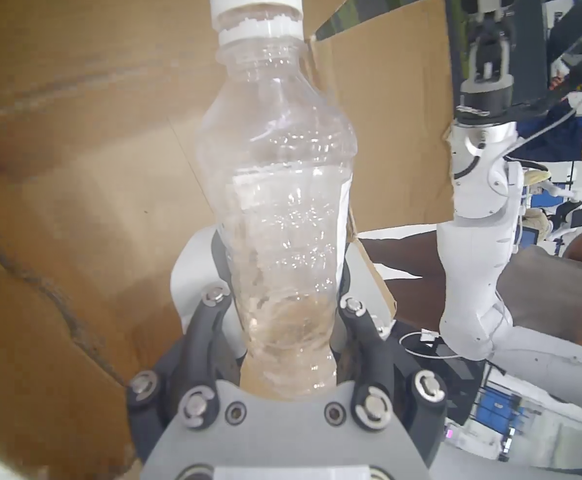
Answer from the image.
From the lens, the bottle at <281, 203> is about 84 millimetres away.
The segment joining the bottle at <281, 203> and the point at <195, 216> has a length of 282 millimetres.
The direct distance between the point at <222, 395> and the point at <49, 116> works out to 228 millimetres.
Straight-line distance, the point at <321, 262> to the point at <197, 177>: 294 millimetres.
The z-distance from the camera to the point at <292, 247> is 92 millimetres.
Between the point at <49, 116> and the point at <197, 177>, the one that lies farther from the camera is the point at <197, 177>.
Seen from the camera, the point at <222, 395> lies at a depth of 61 millimetres.
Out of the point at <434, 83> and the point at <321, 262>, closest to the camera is the point at <321, 262>.
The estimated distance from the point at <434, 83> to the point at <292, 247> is 248 millimetres.
